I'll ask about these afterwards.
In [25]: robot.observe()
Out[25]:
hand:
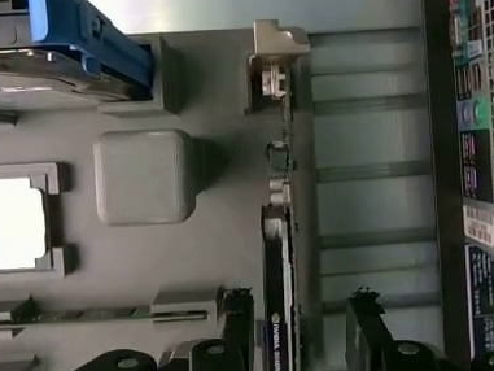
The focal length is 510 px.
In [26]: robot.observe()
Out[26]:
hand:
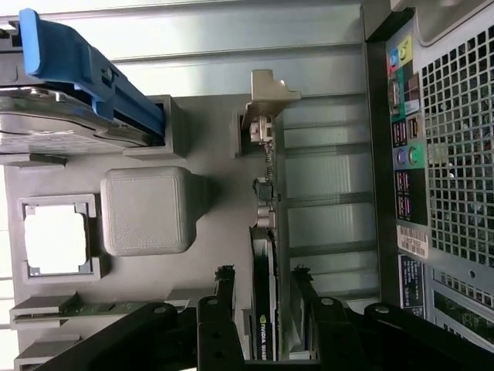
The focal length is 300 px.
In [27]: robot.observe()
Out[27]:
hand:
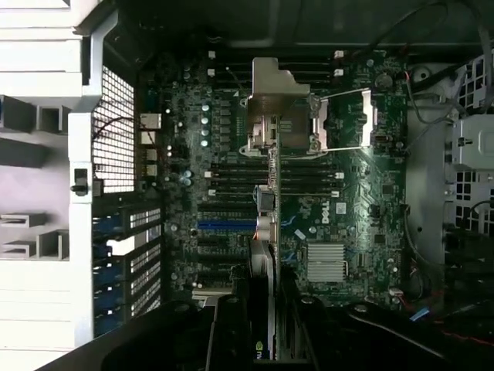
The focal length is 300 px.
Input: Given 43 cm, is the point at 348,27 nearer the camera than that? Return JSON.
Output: {"answer": true}
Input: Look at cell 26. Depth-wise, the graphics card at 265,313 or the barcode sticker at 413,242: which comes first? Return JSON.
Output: {"answer": "graphics card"}
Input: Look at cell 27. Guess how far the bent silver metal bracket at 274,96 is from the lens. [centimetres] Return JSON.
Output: {"answer_cm": 11.7}
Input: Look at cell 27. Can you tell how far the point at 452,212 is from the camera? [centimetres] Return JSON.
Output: {"answer_cm": 36.0}
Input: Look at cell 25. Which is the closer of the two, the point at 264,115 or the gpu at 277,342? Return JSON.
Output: {"answer": "gpu at 277,342"}
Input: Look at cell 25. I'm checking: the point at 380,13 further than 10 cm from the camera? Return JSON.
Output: {"answer": true}
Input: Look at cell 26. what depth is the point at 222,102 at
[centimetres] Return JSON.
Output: {"answer_cm": 23.5}
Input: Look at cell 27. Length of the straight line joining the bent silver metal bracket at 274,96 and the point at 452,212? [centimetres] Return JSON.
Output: {"answer_cm": 34.5}
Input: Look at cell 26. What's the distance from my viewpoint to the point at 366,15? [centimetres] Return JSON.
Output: {"answer_cm": 21.7}
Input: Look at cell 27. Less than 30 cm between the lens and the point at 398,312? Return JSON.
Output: {"answer": false}
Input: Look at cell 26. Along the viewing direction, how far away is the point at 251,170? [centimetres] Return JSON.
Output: {"answer_cm": 23.7}
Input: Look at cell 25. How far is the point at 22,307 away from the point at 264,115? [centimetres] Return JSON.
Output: {"answer_cm": 17.4}
